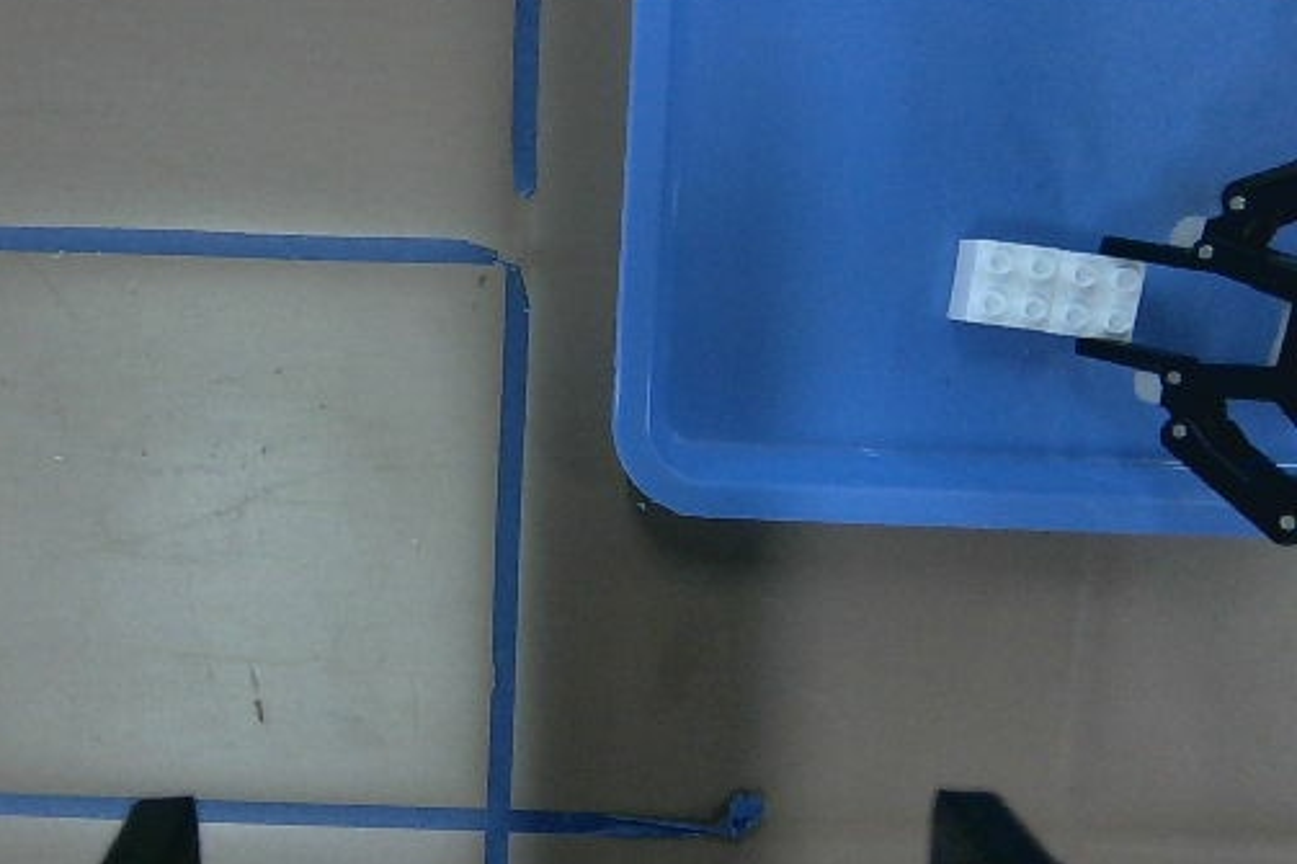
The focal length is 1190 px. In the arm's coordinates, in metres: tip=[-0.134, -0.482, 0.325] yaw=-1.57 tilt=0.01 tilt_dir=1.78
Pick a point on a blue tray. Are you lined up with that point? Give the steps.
Blue tray: pixel (926, 27)
Going straight down, the gripper lands at: (518, 431)
Error right in the image ≈ 0.160 m
Error up in the image ≈ 0.160 m
Image right, in the arm's axes = (cos(yaw), sin(yaw)) = (cos(-1.57), sin(-1.57)) = (0.001, -1.000)
Image up, in the arm's axes = (-sin(yaw), cos(yaw)) = (1.000, 0.001)
Move = error right · image right + error up · image up = 0.160 · (0.001, -1.000) + 0.160 · (1.000, 0.001) = (0.160, -0.160) m
Goal = tip + move = (-0.134, -0.482) + (0.160, -0.160) = (0.026, -0.642) m
Length of the move = √(0.160² + (-0.160)²) = 0.226 m
Lined up (within 0.02 m)? 0.226 ≥ 0.02, so no
